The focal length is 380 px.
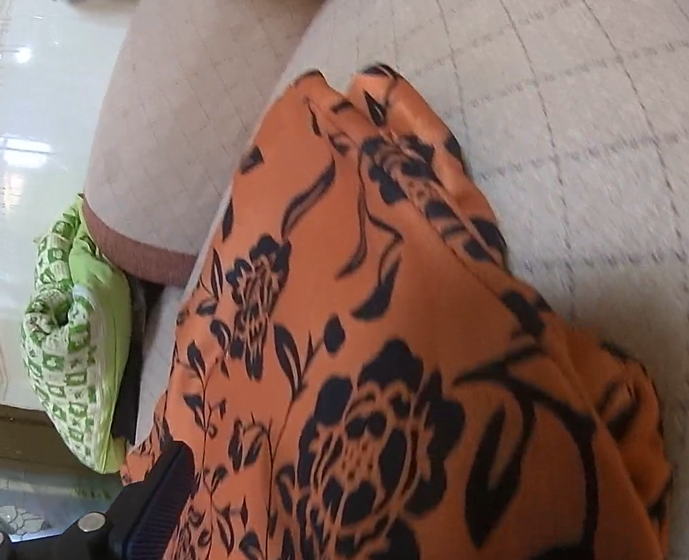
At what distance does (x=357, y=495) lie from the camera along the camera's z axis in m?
0.083

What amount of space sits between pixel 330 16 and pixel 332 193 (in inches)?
9.96

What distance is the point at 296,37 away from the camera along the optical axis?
36.1cm

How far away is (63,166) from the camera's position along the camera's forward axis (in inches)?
24.21

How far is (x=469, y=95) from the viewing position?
0.135 metres

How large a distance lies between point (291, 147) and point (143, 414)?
1.901ft

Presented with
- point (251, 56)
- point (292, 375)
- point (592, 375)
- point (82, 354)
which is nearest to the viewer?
point (592, 375)

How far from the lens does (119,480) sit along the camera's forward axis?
3.113 ft

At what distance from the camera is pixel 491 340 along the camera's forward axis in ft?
0.235

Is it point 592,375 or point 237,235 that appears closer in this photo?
point 592,375

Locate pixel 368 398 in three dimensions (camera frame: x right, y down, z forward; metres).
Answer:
(0.006, 0.029, 0.091)

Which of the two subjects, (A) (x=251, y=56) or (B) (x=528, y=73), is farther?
(A) (x=251, y=56)

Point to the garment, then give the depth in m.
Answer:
[388,371], 0.089 m

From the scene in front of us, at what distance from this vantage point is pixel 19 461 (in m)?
0.762

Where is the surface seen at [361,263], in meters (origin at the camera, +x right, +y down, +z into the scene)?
(0.005, -0.005, 0.108)

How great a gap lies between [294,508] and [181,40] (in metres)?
0.461

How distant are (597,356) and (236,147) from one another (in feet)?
1.452

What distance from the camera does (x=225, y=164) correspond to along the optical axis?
439mm
